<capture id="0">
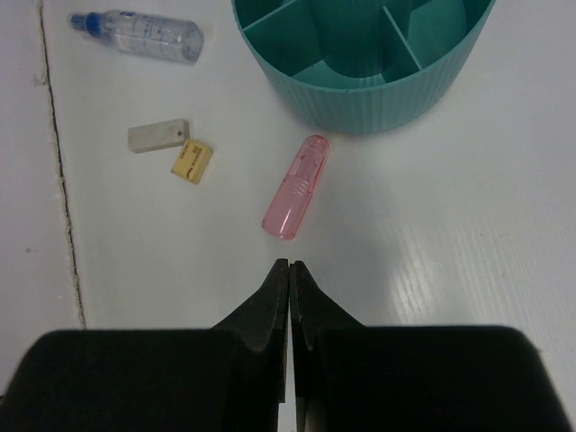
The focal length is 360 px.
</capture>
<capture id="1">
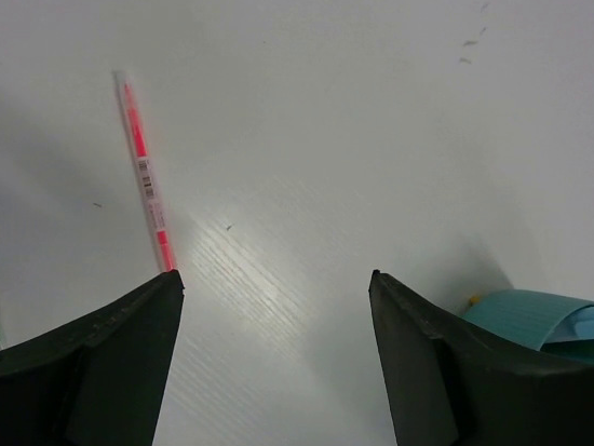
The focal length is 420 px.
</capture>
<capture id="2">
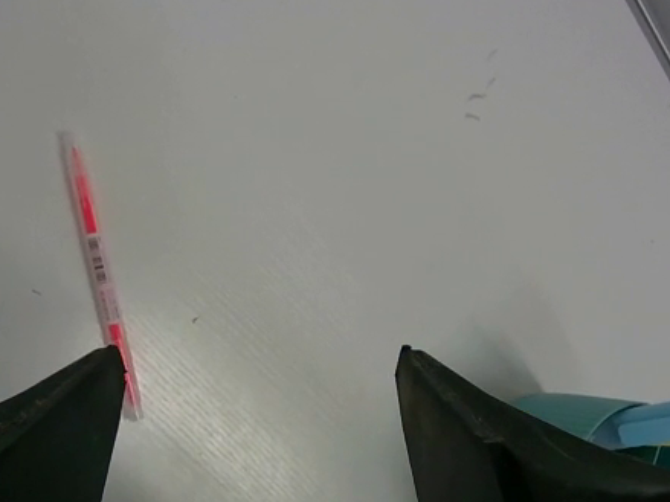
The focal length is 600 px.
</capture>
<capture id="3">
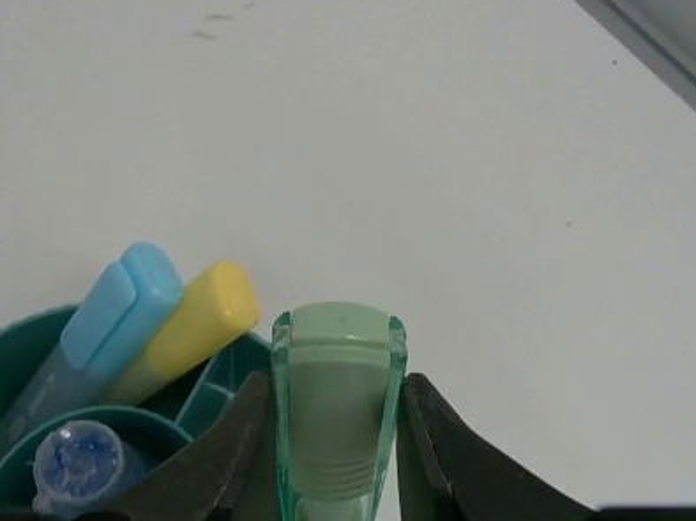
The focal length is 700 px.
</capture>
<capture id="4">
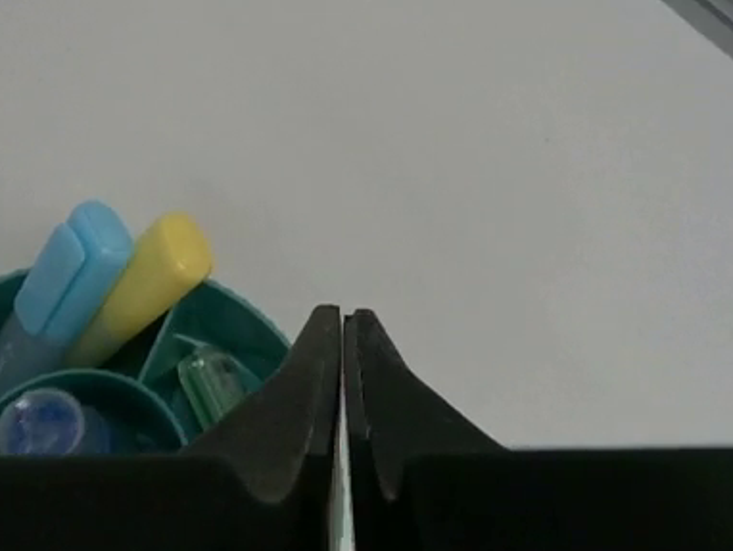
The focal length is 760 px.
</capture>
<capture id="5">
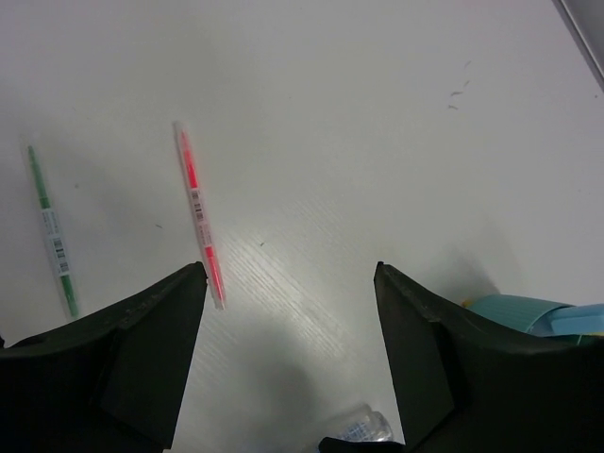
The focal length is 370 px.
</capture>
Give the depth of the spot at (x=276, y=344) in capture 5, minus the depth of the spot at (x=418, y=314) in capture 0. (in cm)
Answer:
7 cm
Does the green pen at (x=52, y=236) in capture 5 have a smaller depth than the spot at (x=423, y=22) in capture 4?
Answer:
Yes
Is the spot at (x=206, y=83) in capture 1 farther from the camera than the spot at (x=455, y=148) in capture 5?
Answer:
No
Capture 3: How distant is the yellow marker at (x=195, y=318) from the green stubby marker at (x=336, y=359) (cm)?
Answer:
Approximately 9 cm
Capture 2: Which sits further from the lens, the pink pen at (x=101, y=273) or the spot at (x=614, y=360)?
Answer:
The spot at (x=614, y=360)
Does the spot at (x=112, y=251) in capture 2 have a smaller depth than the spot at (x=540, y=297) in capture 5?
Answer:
Yes
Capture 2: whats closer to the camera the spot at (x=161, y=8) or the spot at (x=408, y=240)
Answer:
The spot at (x=161, y=8)
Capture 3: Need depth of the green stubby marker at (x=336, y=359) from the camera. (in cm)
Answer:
Approximately 13 cm
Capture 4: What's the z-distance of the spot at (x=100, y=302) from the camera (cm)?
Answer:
Approximately 23 cm
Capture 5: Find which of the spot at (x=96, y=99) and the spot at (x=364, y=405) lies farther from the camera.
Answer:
The spot at (x=364, y=405)
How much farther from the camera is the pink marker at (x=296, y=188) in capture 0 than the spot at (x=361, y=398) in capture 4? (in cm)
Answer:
17 cm
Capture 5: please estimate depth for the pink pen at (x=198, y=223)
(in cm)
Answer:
Approximately 29 cm
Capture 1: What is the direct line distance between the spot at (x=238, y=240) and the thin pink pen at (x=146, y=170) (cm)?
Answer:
Approximately 8 cm
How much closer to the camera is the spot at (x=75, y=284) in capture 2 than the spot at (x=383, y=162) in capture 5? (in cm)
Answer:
7 cm
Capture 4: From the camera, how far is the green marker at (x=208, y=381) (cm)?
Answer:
Approximately 27 cm
